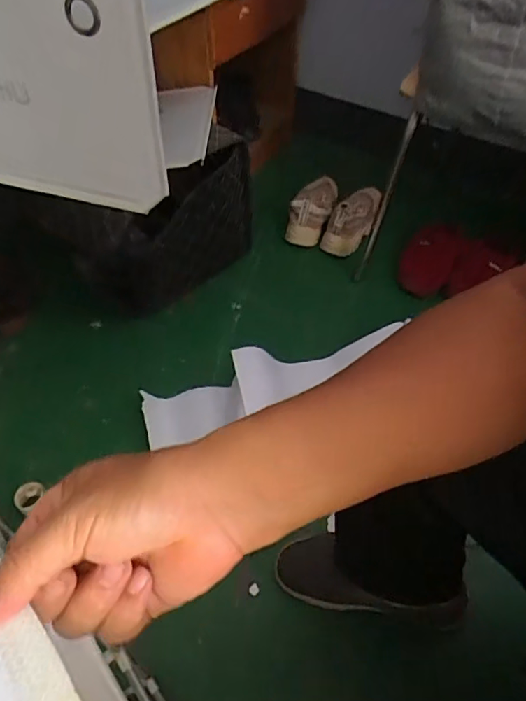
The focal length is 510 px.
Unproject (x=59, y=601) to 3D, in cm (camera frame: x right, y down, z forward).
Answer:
(-10.0, 12.3, 25.0)

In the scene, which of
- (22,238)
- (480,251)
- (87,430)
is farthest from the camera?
(480,251)

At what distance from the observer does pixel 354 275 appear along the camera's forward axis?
4.092 ft

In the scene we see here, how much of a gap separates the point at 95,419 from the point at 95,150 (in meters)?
0.582

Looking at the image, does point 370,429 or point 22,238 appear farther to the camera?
point 22,238

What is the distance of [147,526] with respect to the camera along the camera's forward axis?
0.788ft

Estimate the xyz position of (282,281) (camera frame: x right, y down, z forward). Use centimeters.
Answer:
(4.8, -17.2, 127.5)

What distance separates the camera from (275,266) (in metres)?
1.286

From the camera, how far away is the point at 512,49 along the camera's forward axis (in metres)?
0.744

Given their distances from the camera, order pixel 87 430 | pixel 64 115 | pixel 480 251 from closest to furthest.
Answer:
pixel 64 115 → pixel 87 430 → pixel 480 251

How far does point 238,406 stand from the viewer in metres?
1.006

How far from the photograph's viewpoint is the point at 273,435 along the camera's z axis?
10.83 inches

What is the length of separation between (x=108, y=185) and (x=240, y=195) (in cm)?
64.5

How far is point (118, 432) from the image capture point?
96.1 cm

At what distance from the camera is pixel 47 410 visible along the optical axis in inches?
37.25

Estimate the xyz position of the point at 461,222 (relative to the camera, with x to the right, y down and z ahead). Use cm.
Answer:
(45.7, -29.6, 117.6)

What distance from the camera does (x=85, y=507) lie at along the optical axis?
23.8 centimetres

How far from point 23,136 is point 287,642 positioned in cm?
69.8

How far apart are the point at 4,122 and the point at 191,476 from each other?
44.1 cm

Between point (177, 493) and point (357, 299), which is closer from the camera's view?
point (177, 493)

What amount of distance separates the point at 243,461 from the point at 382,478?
0.296 ft

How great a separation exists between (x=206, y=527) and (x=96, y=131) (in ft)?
1.269
